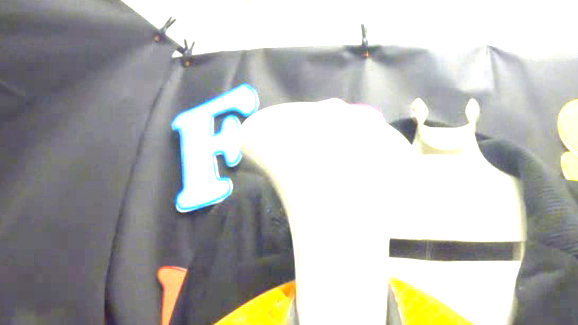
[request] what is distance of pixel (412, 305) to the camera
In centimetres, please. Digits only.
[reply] 11.4
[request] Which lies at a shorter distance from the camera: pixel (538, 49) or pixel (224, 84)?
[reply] pixel (538, 49)
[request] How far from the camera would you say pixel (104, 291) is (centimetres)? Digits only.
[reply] 70.1
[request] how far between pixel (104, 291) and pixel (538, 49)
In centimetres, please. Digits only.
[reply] 133.4
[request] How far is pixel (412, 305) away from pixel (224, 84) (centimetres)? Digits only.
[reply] 95.9
